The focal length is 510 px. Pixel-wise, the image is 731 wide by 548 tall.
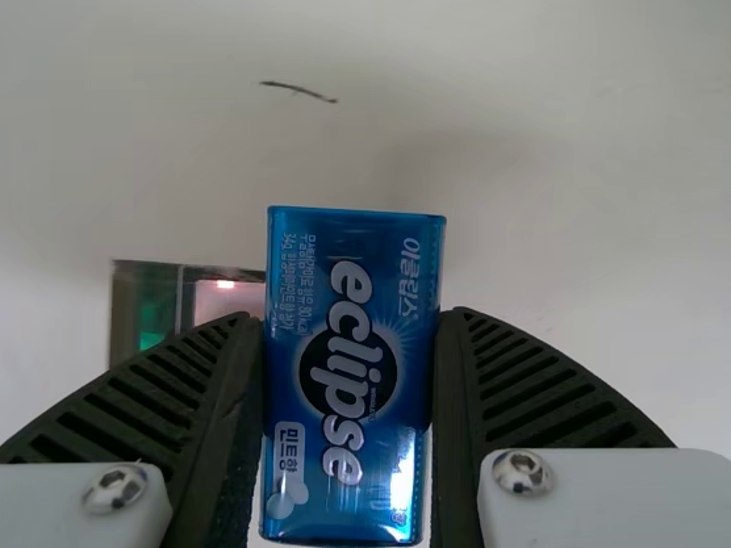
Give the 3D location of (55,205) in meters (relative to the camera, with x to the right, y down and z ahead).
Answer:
(-0.091, -0.020, 0.154)

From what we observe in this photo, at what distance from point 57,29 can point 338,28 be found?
8.1 cm

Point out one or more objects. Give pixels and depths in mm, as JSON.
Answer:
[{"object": "blue box", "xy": [350, 380], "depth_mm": 114}, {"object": "dark-framed glassy square", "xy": [147, 314], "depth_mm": 159}]

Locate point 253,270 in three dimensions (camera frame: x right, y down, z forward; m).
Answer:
(-0.035, -0.001, 0.161)

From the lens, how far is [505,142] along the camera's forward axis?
0.164m

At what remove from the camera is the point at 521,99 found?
163 millimetres

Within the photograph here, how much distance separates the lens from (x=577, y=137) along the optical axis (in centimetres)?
16.6

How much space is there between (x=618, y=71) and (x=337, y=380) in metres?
0.137

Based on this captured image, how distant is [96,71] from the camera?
0.498 ft

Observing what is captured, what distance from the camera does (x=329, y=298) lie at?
114mm

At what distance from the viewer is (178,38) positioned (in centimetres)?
15.3

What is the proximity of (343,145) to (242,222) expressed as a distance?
0.039 metres

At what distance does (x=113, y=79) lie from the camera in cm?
15.2

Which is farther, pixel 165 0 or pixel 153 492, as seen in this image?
pixel 165 0

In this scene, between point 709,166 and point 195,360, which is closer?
point 195,360

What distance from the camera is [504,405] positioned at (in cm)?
8.9

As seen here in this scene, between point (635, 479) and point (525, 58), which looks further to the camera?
point (525, 58)

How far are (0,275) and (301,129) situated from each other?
99 millimetres
